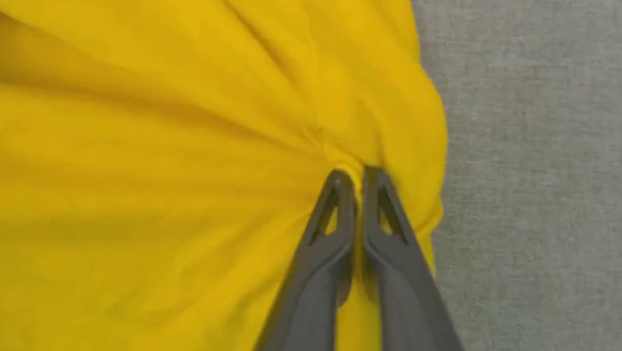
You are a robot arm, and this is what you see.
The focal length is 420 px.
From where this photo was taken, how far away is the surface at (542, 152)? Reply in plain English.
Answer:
The scene depth at the surface at (542, 152) is 0.136 m.
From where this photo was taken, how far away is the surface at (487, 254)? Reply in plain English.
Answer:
The scene depth at the surface at (487, 254) is 0.137 m.
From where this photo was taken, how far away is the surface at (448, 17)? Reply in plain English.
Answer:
The scene depth at the surface at (448, 17) is 0.135 m.
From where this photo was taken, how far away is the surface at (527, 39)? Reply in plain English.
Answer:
The scene depth at the surface at (527, 39) is 0.135 m.
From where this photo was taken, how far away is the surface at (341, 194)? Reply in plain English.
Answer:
The scene depth at the surface at (341, 194) is 0.093 m.
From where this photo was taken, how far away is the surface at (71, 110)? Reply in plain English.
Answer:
The scene depth at the surface at (71, 110) is 0.124 m.
